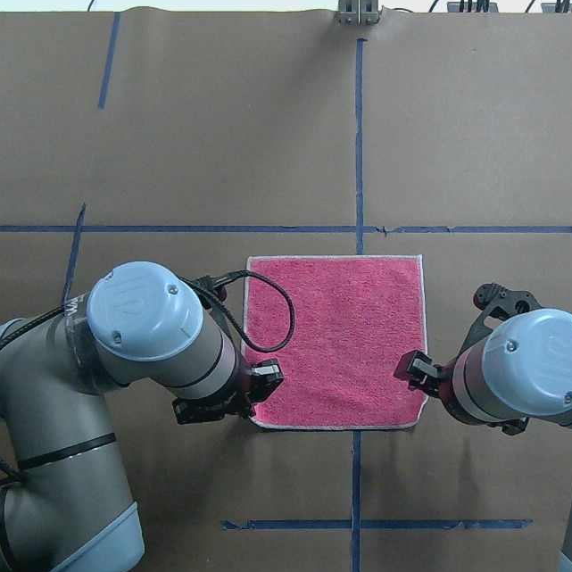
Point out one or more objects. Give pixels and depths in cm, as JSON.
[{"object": "aluminium frame post", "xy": [358, 4], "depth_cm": 99.2}]
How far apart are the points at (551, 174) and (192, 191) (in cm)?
53.5
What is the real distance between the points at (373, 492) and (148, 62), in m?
0.75
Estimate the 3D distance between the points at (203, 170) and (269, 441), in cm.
41.6
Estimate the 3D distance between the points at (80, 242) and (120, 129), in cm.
18.9
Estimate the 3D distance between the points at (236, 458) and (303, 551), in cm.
14.2
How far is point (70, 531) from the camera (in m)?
0.48
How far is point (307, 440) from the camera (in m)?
0.79
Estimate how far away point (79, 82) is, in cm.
98.2
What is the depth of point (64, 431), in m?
0.48
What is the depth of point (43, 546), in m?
0.48
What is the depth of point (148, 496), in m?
0.76
